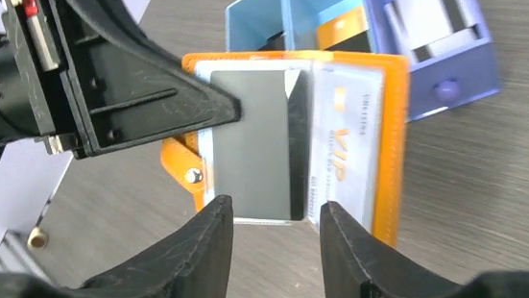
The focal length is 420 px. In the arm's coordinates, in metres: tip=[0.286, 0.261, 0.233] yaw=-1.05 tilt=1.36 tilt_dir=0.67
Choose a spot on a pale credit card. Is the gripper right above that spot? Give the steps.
Pale credit card: pixel (348, 88)
Spot straight below the gripper: (434, 285)
Error right in the image ≈ 0.019 m (measured parallel to the ground, though from here the point appears left of the landing spot)
Error up in the image ≈ 0.062 m
Image right, in the arm's axes = (cos(yaw), sin(yaw)) = (cos(-1.05), sin(-1.05)) = (0.498, -0.867)
Image up, in the arm's axes = (-sin(yaw), cos(yaw)) = (0.867, 0.498)
Move = error right * image right + error up * image up = 0.019 * (0.498, -0.867) + 0.062 * (0.867, 0.498) = (0.063, 0.014) m
Target = tip + move = (0.286, 0.261) + (0.063, 0.014) = (0.349, 0.275) m
Distance to move = sqrt(0.063^2 + 0.014^2) = 0.065 m
Lined up (within 0.02 m)? 0.065 >= 0.02, so no
